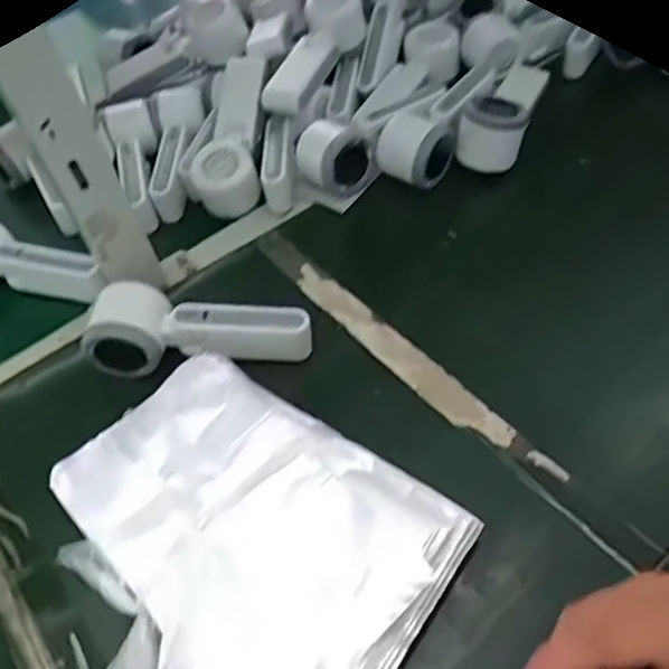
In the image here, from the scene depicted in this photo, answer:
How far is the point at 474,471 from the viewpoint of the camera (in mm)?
440

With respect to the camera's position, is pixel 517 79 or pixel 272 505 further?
pixel 517 79

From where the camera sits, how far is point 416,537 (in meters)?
0.368

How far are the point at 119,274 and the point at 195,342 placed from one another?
87 mm

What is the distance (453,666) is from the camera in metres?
0.365

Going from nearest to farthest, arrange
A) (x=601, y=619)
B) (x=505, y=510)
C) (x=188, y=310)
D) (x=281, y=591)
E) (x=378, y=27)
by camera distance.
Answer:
1. (x=601, y=619)
2. (x=281, y=591)
3. (x=505, y=510)
4. (x=188, y=310)
5. (x=378, y=27)

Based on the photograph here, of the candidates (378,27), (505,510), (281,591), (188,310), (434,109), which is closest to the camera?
(281,591)

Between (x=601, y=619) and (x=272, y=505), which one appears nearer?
(x=601, y=619)

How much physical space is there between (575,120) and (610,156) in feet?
0.253

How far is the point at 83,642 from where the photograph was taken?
38.9 cm

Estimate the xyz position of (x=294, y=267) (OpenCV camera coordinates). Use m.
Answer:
(-0.035, -0.058, 0.566)

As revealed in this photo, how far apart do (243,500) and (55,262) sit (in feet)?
0.974

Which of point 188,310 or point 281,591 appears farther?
point 188,310

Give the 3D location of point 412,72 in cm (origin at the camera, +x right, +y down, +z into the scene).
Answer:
(8.1, -27.5, 68.1)

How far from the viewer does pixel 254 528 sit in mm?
384

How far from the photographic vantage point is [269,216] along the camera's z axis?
0.615 meters

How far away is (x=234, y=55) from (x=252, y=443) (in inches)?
17.35

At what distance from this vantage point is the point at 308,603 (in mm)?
360

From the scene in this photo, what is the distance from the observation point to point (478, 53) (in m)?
0.671

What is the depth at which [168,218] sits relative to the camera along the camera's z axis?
2.059 ft

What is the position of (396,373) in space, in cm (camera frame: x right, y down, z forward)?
(4.7, 2.9, 49.2)

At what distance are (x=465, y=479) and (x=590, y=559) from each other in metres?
0.089

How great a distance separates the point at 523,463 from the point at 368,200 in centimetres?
33.4
